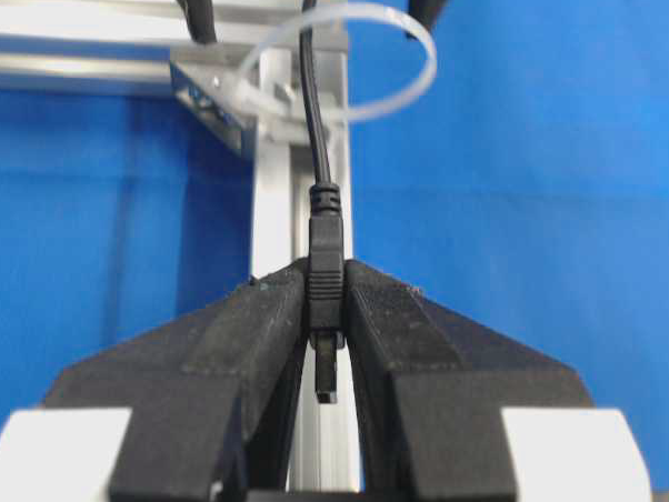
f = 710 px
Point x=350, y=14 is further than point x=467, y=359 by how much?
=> around 9.7 cm
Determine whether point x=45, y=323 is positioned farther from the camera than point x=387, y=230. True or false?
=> false
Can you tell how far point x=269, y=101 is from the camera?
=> around 21.5 cm
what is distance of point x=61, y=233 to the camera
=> around 22.2 cm
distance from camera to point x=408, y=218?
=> around 24.4 cm
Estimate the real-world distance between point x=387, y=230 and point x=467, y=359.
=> around 15.9 cm
